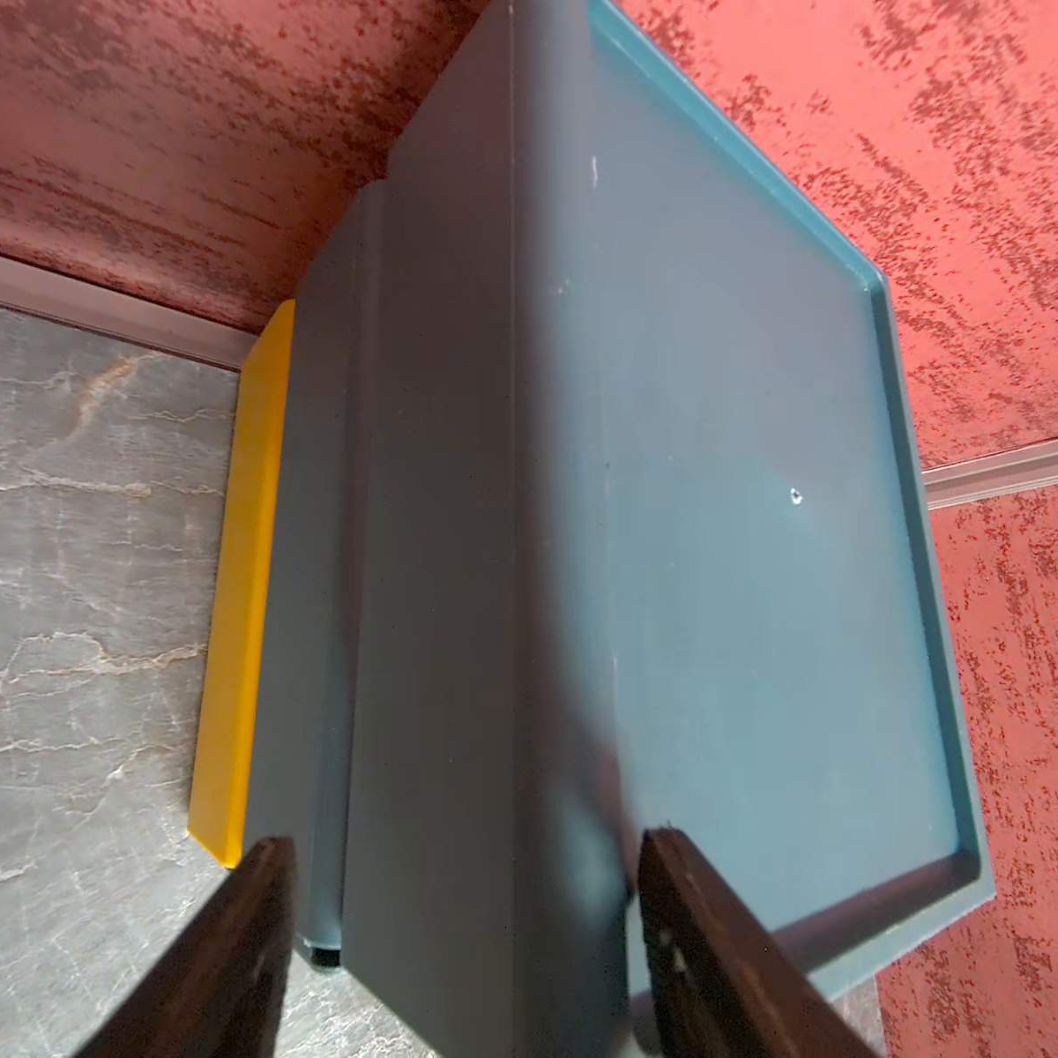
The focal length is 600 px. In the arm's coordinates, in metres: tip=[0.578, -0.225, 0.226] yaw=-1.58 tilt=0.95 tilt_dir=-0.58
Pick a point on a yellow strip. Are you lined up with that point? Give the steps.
Yellow strip: at (238, 596)
Going straight down, the gripper lands at: (470, 861)
Error right in the picture ~ 0.004 m
Error up in the picture ~ 0.063 m
Picture right, in the arm's axes = (cos(yaw), sin(yaw)) = (cos(-1.58), sin(-1.58)) = (-0.009, -1.000)
Picture up, in the arm's axes = (-sin(yaw), cos(yaw)) = (1.000, -0.009)
Move = error right * picture right + error up * picture up = 0.004 * (-0.009, -1.000) + 0.063 * (1.000, -0.009) = (0.063, -0.005) m
New position = tip + move = (0.578, -0.225) + (0.063, -0.005) = (0.641, -0.230) m
Length of the move = sqrt(0.063**2 + (-0.005)**2) = 0.063 m
Lined up (within 0.02 m)? 0.063 >= 0.02, so no
